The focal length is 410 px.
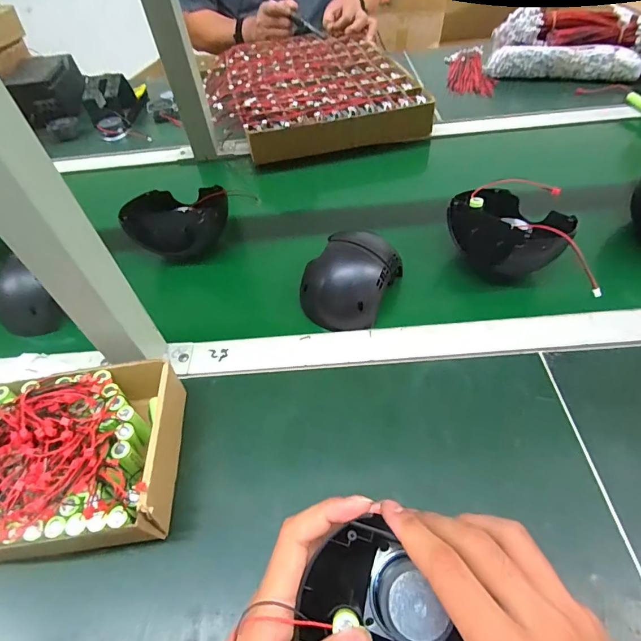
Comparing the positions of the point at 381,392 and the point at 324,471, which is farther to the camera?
the point at 381,392

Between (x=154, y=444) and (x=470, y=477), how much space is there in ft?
0.826

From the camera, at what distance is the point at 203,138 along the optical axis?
2.245 ft

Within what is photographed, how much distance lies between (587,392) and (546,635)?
24.7 cm

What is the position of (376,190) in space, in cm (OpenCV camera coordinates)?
(10.4, -24.0, 75.2)

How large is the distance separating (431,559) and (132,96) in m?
0.945

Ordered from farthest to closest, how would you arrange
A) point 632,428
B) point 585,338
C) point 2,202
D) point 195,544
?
point 585,338
point 632,428
point 195,544
point 2,202

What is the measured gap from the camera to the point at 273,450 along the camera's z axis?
35.8 cm

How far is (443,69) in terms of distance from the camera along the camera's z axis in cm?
89.8

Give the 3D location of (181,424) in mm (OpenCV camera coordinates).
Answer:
(-127, 95, 373)

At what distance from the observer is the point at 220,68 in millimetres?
822

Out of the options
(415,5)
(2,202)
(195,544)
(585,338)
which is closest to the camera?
(2,202)

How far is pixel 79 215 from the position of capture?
1.009 feet

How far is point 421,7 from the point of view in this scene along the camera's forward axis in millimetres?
1585

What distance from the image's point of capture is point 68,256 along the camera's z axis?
302mm

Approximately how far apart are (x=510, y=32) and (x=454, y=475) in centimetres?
91.9

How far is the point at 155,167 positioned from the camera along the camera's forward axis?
2.343ft

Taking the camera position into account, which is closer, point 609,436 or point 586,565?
point 586,565

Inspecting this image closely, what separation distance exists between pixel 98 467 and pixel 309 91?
673 millimetres

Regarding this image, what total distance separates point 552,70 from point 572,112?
0.409ft

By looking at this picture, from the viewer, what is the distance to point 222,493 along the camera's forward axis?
0.338 metres

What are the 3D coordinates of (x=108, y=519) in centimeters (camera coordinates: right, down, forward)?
(-14.6, 13.7, 28.2)

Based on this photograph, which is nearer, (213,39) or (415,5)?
(213,39)
